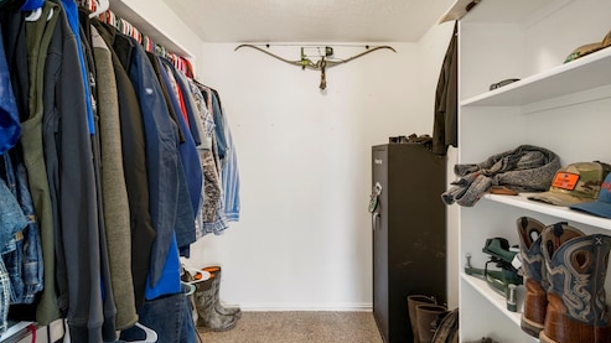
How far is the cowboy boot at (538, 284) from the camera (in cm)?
83.8
